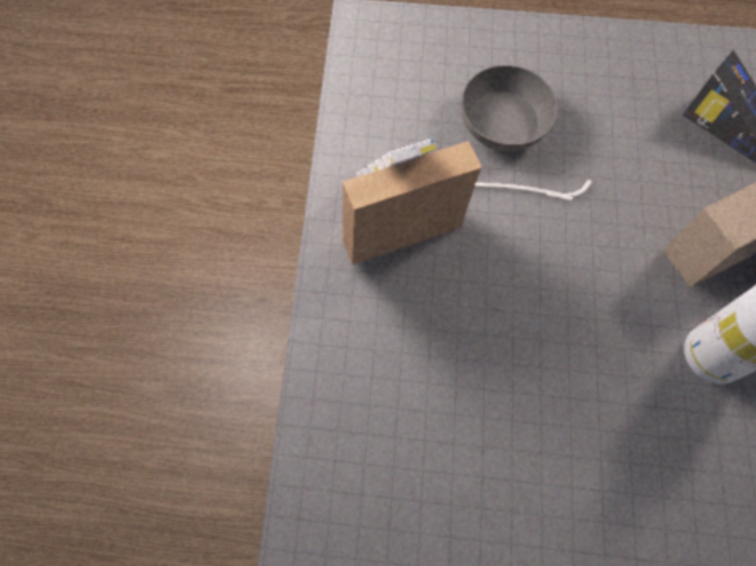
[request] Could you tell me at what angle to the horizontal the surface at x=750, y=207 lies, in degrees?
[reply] 0
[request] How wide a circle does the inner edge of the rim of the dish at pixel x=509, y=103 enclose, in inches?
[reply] 4.5
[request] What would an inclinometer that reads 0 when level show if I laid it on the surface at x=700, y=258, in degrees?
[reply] 90
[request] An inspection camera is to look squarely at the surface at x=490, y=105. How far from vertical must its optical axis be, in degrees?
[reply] 0
